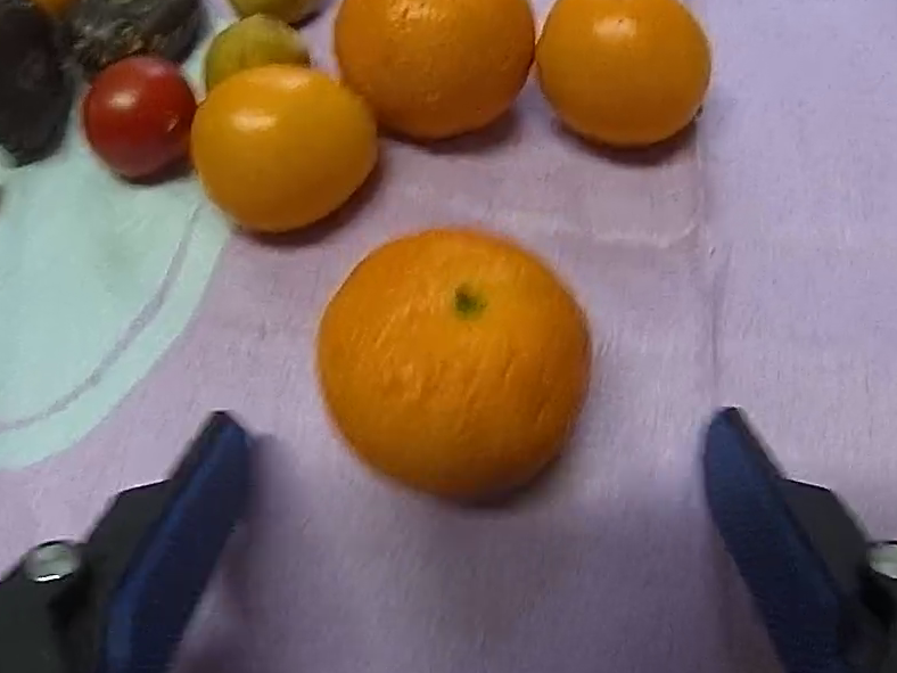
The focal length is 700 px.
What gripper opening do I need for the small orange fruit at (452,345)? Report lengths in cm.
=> 4.2
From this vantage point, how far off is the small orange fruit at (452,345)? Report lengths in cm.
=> 9.8
